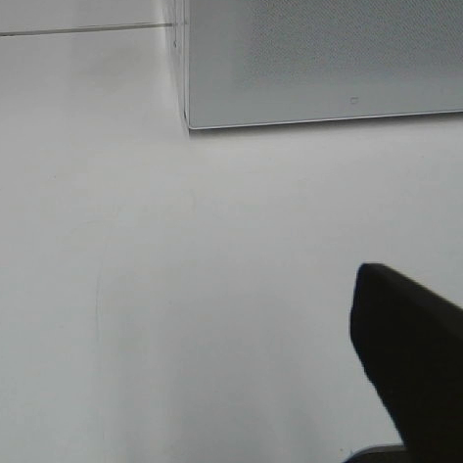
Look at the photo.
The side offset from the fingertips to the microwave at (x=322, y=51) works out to 15.6 cm to the right.
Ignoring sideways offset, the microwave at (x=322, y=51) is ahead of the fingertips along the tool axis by 38.0 cm.
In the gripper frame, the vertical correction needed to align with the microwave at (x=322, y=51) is 4.6 cm up.
